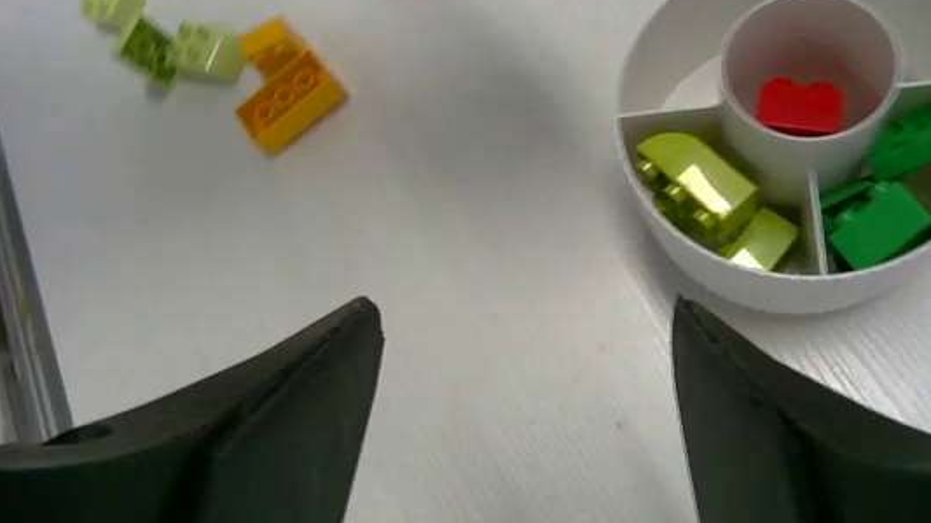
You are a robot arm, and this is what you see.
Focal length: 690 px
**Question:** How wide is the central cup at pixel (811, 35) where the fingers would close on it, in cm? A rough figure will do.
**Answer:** 7 centimeters

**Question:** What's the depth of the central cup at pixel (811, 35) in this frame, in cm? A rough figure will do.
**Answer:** 27 centimeters

